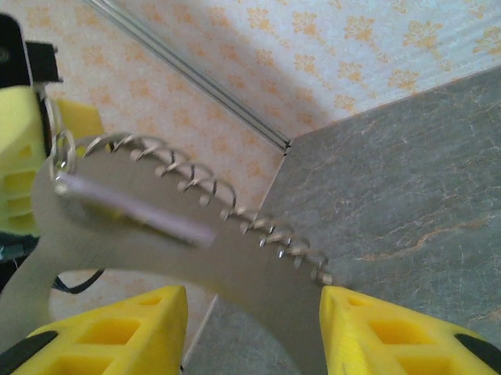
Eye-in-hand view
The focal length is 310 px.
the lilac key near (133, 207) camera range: 9.7 centimeters
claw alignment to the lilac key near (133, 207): left 3.9 centimeters; up 2.4 centimeters
